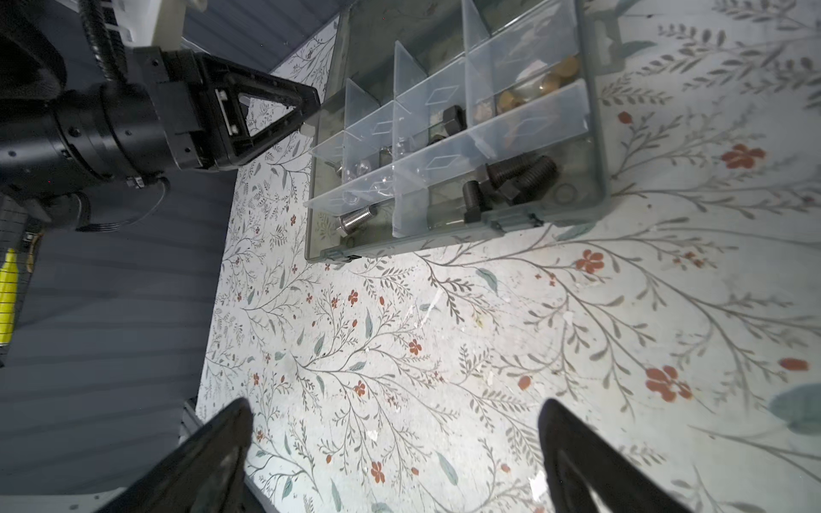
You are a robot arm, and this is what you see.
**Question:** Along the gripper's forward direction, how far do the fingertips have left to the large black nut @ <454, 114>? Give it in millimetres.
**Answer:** ~225 mm

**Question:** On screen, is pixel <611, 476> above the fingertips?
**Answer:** no

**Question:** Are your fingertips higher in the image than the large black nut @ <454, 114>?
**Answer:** no

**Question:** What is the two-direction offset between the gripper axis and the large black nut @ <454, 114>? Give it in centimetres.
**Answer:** right by 5.7 cm, up by 7.3 cm

